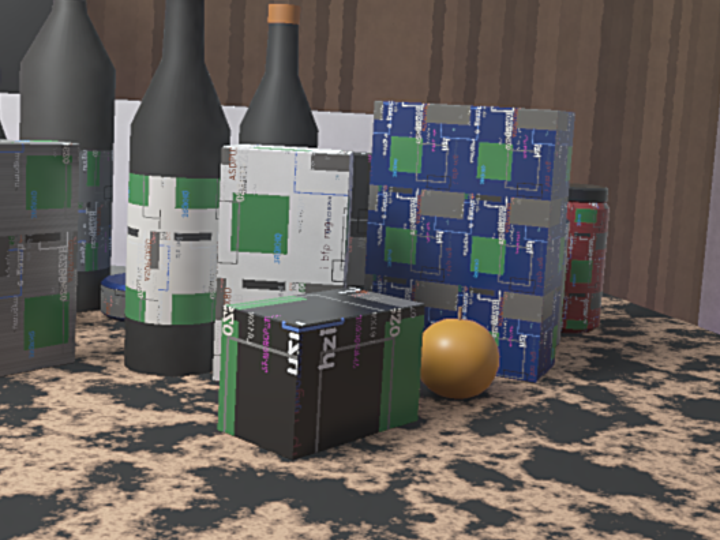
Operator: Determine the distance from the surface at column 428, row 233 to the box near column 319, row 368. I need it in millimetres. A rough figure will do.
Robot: 242 mm
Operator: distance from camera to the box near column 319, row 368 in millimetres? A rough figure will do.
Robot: 577 mm
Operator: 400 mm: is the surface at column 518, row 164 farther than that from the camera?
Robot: yes
